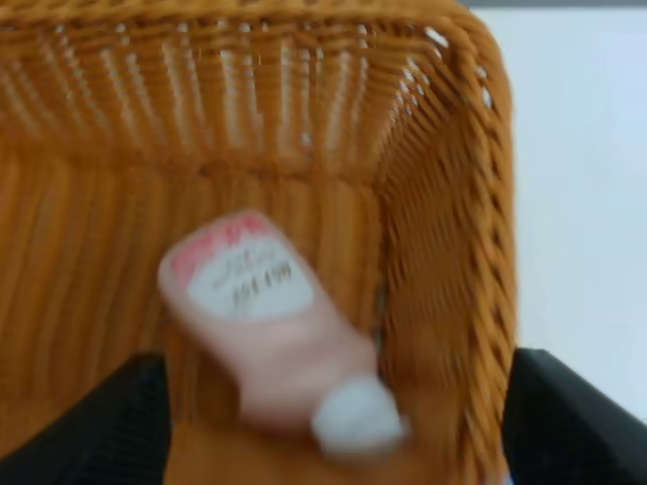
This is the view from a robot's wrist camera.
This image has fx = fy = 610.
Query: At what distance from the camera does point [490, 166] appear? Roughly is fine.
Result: Somewhere near 20cm.
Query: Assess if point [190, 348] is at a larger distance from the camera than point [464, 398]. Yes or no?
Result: Yes
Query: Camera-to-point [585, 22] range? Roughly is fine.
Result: Point [585, 22] sits about 32cm away.
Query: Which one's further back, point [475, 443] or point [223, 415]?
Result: Point [223, 415] is the more distant one.
